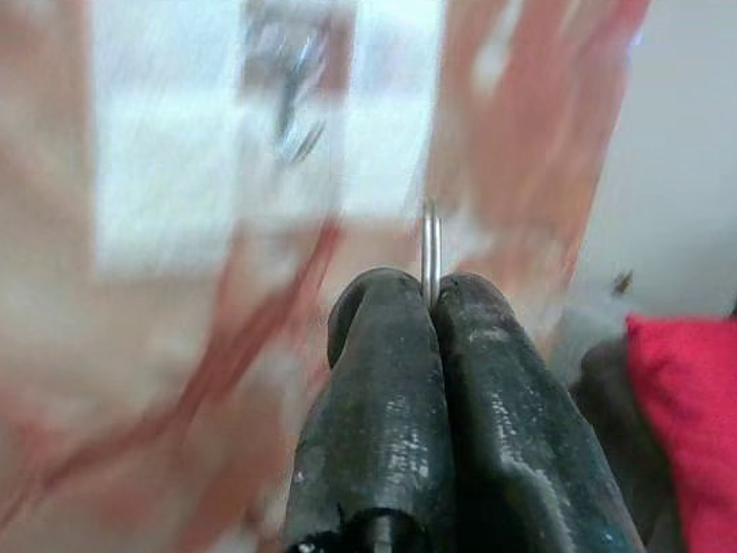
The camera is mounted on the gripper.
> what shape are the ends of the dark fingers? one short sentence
Their ends are rounded.
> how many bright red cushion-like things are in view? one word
One
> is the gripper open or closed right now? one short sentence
The gripper is closed, with its fingertips together.
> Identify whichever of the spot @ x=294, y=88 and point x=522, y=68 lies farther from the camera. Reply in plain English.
Point x=522, y=68 is further away.
